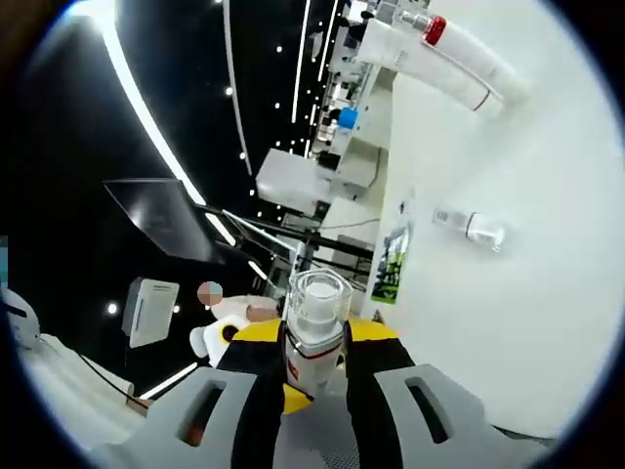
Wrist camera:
Question: Using depth, how far is pixel (456, 163) from pixel (368, 223)? A rough figure will do.
Answer: 188 cm

Question: camera distance: pixel (428, 233) less than pixel (320, 277)? Write 1 for yes and 0 for no.
Answer: 0

Question: Could you estimate how far pixel (180, 218) is from the camera? A rough figure will do.
Answer: Around 57 cm.

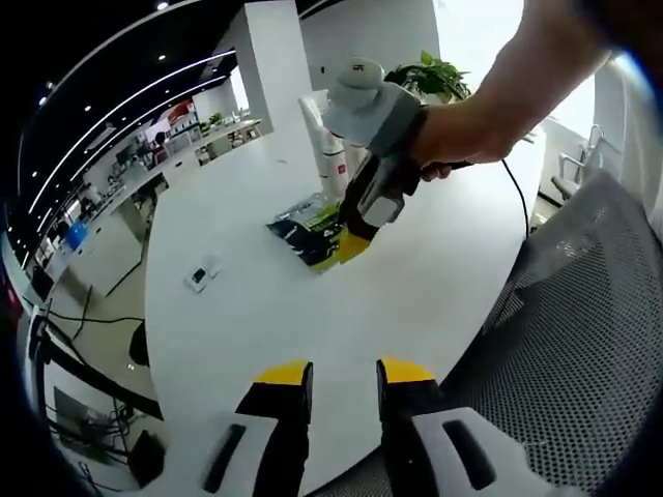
Question: Using depth, how far is pixel (439, 255) from pixel (322, 342)? A rough figure will do.
Answer: 17 cm

Question: camera distance: pixel (233, 180) less than pixel (472, 426)? Write 1 for yes and 0 for no.
Answer: 0

Question: Could you estimate how far pixel (439, 255) is from the camera? A rough figure will do.
Answer: Around 25 cm.

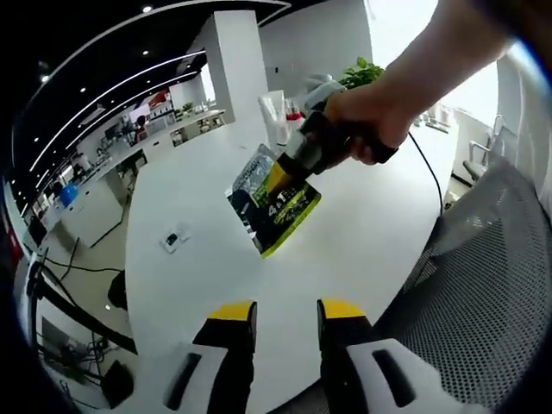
Question: Using depth, how far is pixel (419, 98) from pixel (260, 90)? A rough figure will do.
Answer: 307 cm

Question: camera distance: pixel (271, 339) less than pixel (260, 90)? Write 1 for yes and 0 for no.
Answer: 1

Question: Could you estimate how far pixel (290, 148) is from the camera? A rough figure will do.
Answer: Around 21 cm.

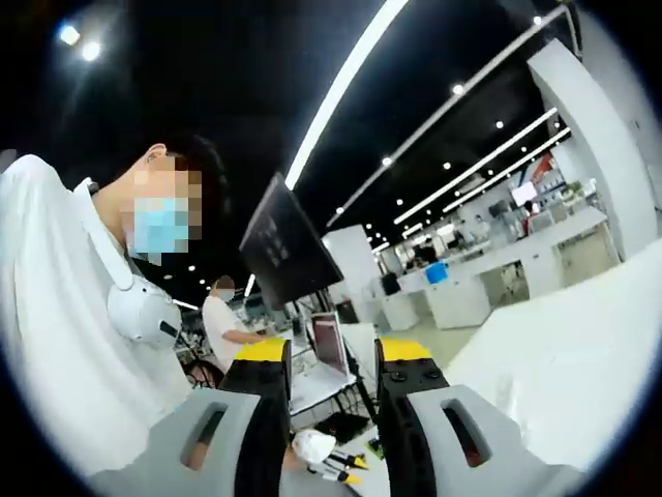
Question: Using depth, how far is pixel (243, 354) from pixel (443, 135)? A rough figure will do.
Answer: 396 cm

Question: camera distance: pixel (465, 292) less than pixel (443, 135)? Write 1 for yes and 0 for no.
Answer: 1

Question: Could you estimate how far pixel (243, 354) is from the camera? A rough figure will do.
Answer: Around 9 cm.

